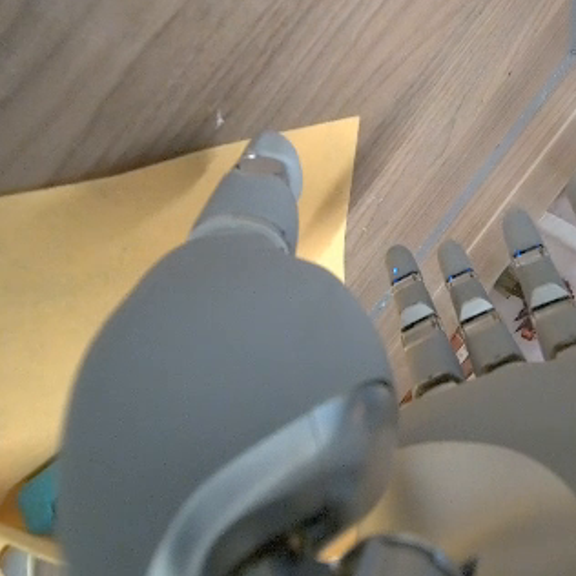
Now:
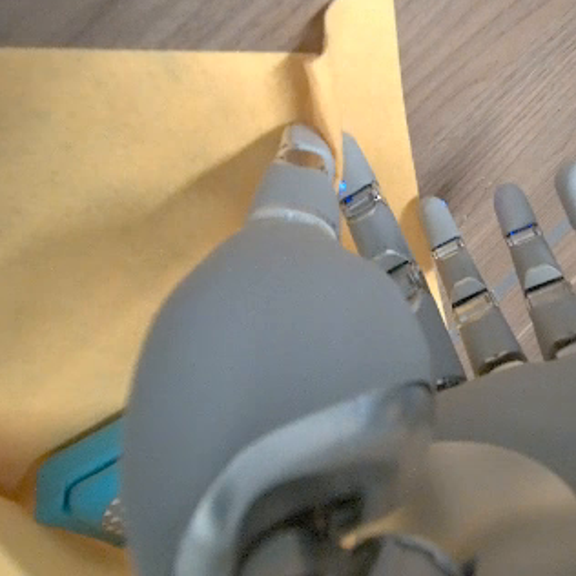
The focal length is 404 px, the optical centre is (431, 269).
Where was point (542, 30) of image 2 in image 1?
[401, 81]
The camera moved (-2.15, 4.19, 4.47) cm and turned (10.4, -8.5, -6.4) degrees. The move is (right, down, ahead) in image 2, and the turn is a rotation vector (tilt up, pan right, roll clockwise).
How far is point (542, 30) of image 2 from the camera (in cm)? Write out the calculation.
In image 1: (401, 81)
Lens distortion: small, but non-square pixels can throw off triangulation
Depth ~ 16.3 cm
